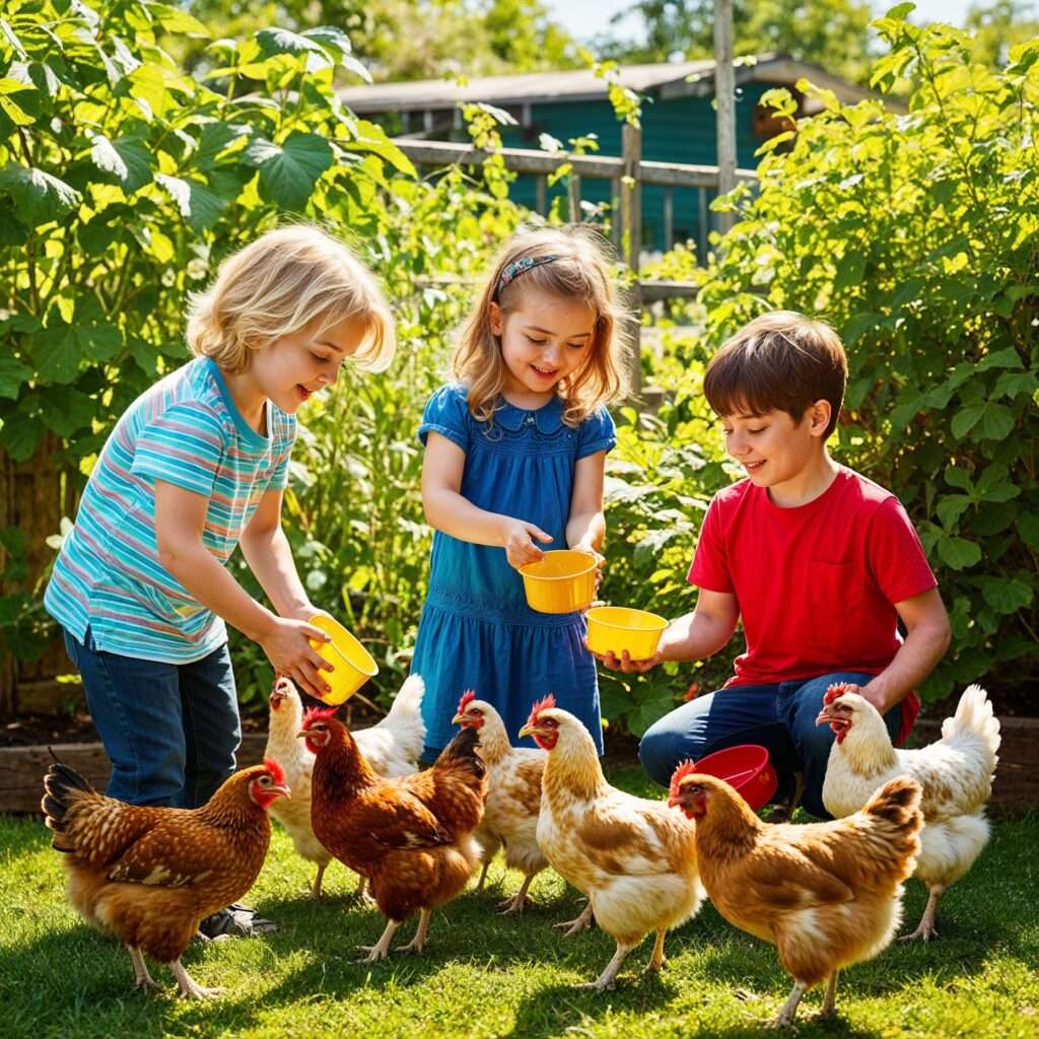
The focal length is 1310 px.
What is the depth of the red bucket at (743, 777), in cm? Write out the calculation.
Opposite edges: (704, 757), (770, 801)
Physical span ≈ 21.1 cm
Span in the image = √((770 - 704)² + (801 - 757)²) = 79 px
Depth = focal length · physical span / span in the image = 1310 · 21.1 / 79 = 349.9 cm
